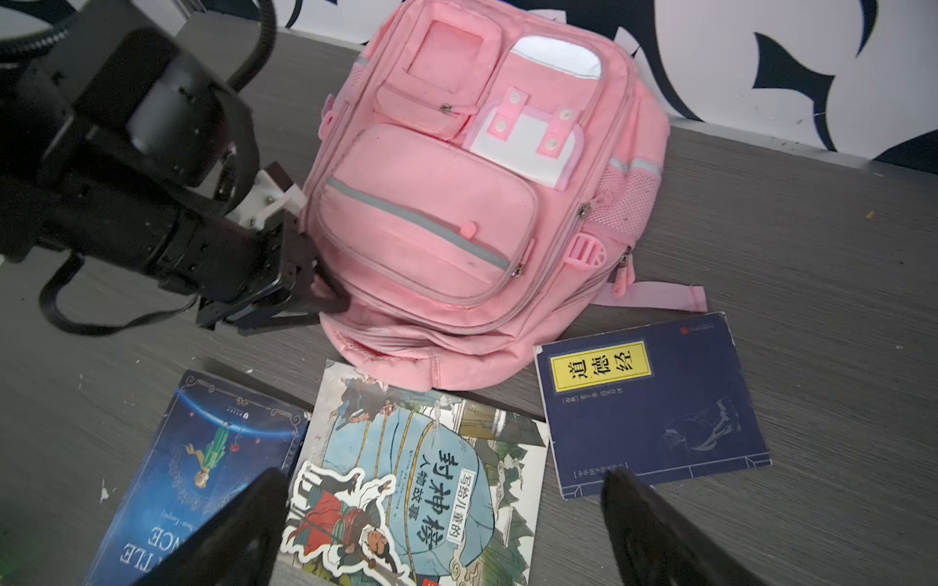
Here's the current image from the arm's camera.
[request] Which side of the navy book @ (655, 406) is its near side to the gripper, right or left, as the camera sees it?
[reply] left
[request] Suppose the image is rotated so its right edge becomes the top edge. Would the illustrated book @ (421, 446) be below or above the navy book @ (655, 406)?
[reply] below
